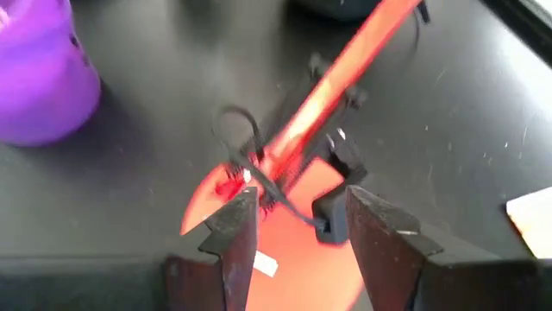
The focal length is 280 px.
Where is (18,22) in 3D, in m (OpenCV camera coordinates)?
(-0.158, -0.082, 0.170)

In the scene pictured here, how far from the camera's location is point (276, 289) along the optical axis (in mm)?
197

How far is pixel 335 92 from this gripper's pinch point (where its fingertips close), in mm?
56

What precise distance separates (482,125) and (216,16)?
333mm

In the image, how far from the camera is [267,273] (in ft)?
0.66

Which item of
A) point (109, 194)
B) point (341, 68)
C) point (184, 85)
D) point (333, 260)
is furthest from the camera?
point (184, 85)

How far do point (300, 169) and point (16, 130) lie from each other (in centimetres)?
25.4

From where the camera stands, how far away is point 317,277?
0.662 feet

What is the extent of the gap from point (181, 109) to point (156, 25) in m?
0.13

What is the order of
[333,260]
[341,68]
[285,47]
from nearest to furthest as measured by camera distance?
[341,68] → [333,260] → [285,47]

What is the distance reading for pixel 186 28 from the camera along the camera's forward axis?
0.34 metres

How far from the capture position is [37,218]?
236 mm

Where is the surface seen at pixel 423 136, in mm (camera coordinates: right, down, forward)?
(153, -19, 288)

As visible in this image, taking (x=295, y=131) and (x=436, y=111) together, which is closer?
(x=295, y=131)

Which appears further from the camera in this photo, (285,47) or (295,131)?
(285,47)

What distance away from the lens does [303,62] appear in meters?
0.32

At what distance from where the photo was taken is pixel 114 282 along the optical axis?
34 millimetres

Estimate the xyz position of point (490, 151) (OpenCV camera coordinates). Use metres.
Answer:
(0.221, -0.004, 0.284)

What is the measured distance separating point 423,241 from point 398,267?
0.036ft

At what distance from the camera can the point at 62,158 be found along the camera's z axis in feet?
0.85

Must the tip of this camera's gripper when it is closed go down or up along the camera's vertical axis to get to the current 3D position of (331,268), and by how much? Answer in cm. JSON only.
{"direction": "down", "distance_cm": 6.5}

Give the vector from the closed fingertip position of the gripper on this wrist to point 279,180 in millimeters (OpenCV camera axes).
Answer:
(-9, -6, 33)

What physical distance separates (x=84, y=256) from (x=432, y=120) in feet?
1.16

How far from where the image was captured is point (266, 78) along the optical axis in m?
0.31

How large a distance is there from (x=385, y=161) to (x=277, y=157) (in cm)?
17.2

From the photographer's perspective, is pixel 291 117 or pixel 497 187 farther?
pixel 497 187

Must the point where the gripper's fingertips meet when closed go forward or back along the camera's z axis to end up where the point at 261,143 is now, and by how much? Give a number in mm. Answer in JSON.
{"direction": "forward", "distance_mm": 33}
